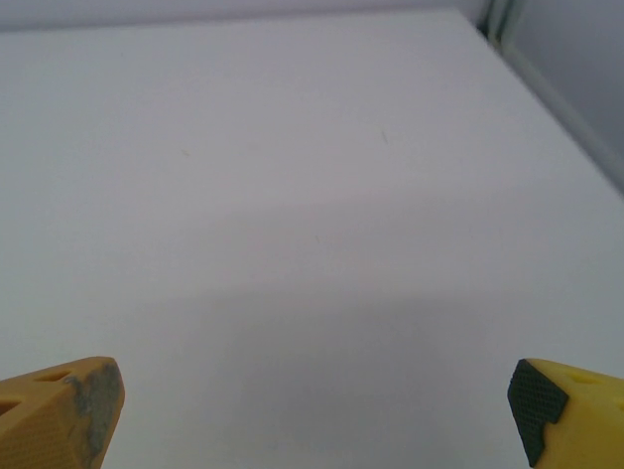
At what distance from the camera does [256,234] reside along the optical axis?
0.25 m

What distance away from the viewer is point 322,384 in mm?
191

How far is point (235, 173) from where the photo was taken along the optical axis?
0.28m

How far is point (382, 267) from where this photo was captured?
0.769 ft

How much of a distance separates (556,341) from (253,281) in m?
0.17

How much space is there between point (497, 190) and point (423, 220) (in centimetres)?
6.6

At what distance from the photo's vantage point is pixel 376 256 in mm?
240

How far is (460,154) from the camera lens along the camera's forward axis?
0.30 meters

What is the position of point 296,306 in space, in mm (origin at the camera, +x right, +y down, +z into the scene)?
(-9, 40, 218)

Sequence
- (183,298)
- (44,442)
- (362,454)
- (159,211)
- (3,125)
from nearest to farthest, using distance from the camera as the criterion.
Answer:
(44,442) < (362,454) < (183,298) < (159,211) < (3,125)

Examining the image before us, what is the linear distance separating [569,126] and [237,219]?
329mm

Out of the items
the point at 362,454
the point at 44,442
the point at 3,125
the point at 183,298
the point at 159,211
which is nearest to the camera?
the point at 44,442

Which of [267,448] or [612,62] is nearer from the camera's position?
[267,448]

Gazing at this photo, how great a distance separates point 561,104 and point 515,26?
0.13m

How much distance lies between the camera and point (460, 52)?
40.5 cm

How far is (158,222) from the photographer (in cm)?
25.5

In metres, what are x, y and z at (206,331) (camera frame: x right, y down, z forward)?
(-0.056, 0.052, 0.208)

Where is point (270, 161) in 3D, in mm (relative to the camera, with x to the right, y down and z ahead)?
(-31, -55, 293)

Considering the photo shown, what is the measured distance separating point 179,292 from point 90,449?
0.465 ft

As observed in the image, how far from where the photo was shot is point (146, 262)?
235 millimetres

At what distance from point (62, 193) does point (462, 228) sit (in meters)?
0.28

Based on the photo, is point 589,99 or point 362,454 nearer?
point 362,454
